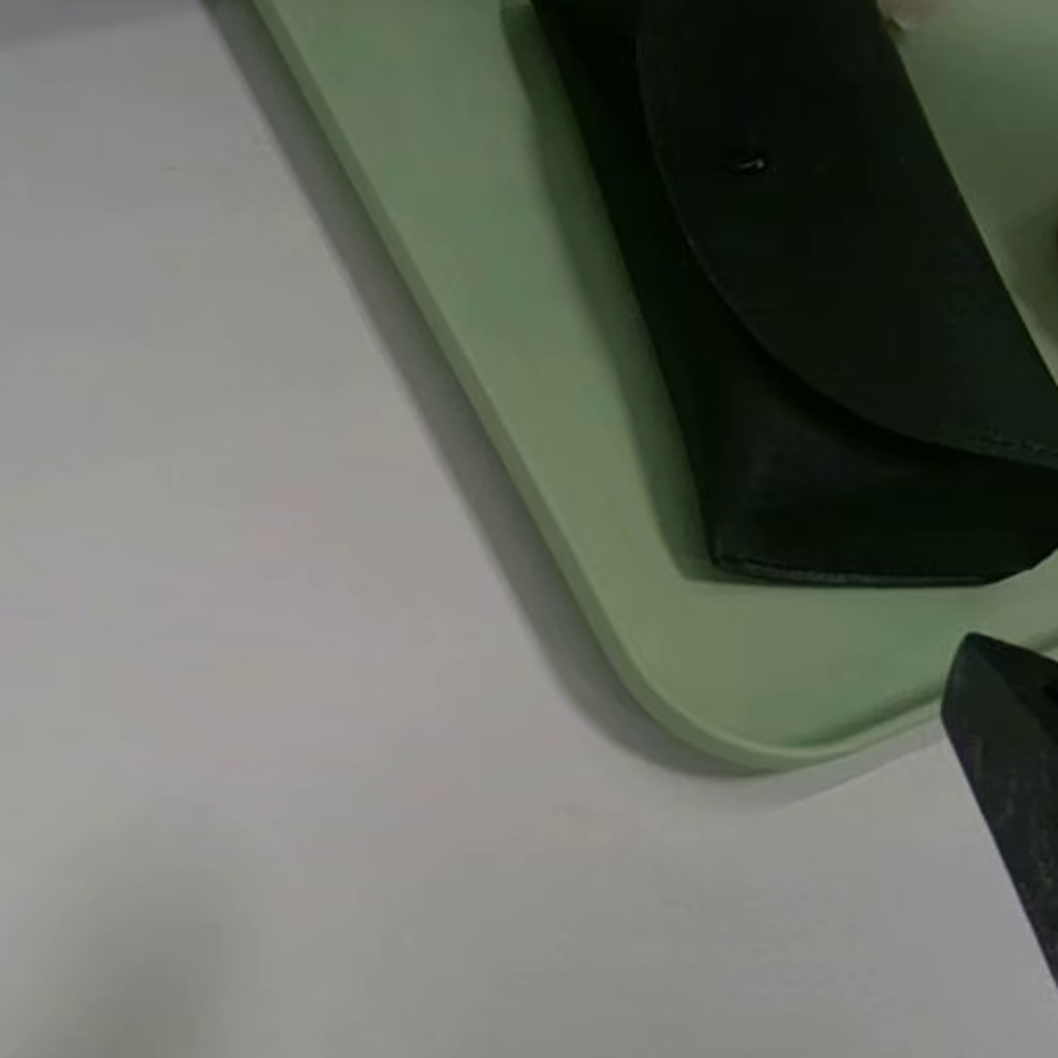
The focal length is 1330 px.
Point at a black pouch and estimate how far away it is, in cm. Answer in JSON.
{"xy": [873, 416], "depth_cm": 24.7}
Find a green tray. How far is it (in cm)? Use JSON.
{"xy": [783, 674], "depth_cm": 26.2}
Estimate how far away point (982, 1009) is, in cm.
24.4
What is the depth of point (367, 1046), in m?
0.225
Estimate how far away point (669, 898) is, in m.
0.243
